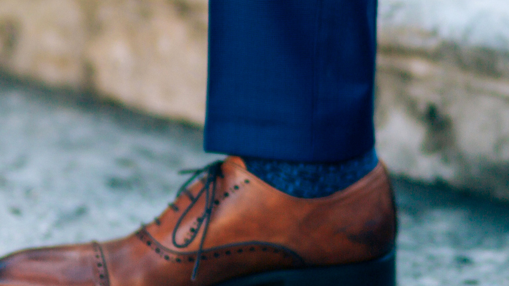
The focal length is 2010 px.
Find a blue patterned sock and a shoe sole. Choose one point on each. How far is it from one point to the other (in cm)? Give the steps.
Blue patterned sock: pixel (312, 175), depth ≈ 142.9 cm
Shoe sole: pixel (289, 282), depth ≈ 144.6 cm
Difference across the image ≈ 8.0 cm
Depth difference = 144.6 - 142.9 = 1.7 cm
Total distance = sqrt(difference across the image^2 + depth difference^2) = sqrt(8.0^2 + 1.7^2) = 8.2 cm
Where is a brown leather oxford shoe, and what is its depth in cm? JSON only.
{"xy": [211, 254], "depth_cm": 142.5}
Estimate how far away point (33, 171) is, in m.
1.610
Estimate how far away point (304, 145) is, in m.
1.411
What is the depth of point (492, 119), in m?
1.556
